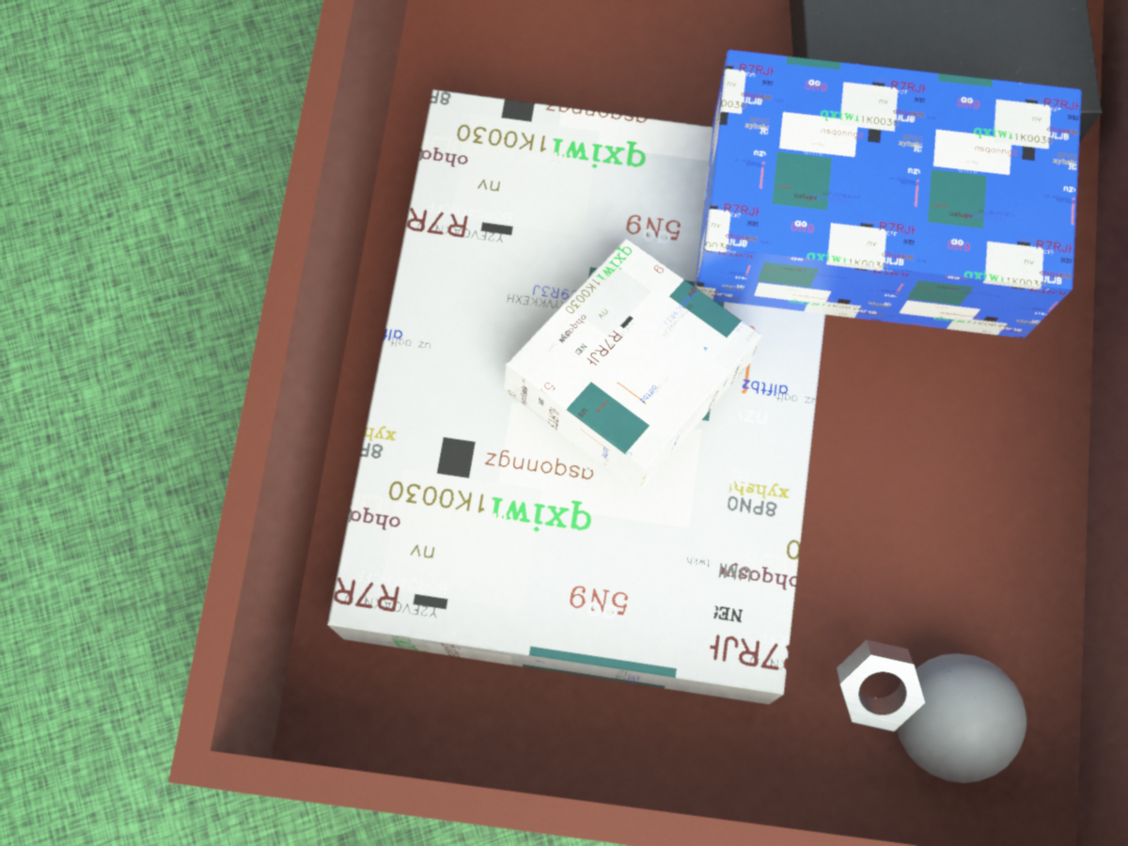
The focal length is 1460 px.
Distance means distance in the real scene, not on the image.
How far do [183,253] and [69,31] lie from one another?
0.484ft

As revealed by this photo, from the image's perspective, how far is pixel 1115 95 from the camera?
2.453 feet

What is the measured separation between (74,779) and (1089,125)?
590 millimetres

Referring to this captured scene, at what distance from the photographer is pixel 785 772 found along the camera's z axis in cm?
67.7

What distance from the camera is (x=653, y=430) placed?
24.71 inches

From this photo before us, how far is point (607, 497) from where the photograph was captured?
26.09 inches

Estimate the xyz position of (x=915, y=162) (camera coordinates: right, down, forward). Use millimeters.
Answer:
(152, -113, 633)

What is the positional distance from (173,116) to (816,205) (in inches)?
13.96

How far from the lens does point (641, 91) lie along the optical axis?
2.540ft

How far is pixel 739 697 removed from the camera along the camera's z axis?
0.679 m

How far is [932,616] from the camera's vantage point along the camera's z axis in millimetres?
697

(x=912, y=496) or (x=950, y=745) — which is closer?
(x=950, y=745)

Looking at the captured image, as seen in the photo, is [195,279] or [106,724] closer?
[106,724]

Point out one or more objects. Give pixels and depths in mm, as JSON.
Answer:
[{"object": "ball", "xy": [964, 719], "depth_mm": 629}]

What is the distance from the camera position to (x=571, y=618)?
2.125 ft

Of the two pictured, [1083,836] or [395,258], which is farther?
[395,258]

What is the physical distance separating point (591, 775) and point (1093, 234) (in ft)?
1.230

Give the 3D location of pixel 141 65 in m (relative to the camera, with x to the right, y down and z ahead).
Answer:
(-0.227, -0.192, 0.783)
